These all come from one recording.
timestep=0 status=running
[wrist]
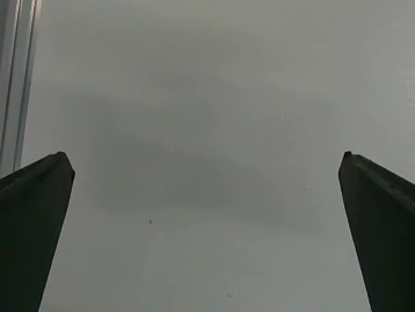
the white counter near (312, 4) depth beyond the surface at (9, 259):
14.3 centimeters
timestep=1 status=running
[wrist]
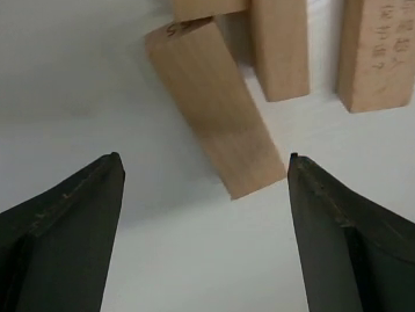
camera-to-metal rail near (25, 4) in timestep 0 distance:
32.9 centimeters
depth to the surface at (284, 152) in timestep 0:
27.6 centimeters
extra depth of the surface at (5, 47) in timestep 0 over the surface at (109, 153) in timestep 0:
5.0 centimeters
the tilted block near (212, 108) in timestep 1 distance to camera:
15.7 centimeters
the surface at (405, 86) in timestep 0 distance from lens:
24.8 centimeters
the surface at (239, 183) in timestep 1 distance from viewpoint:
18.1 centimeters
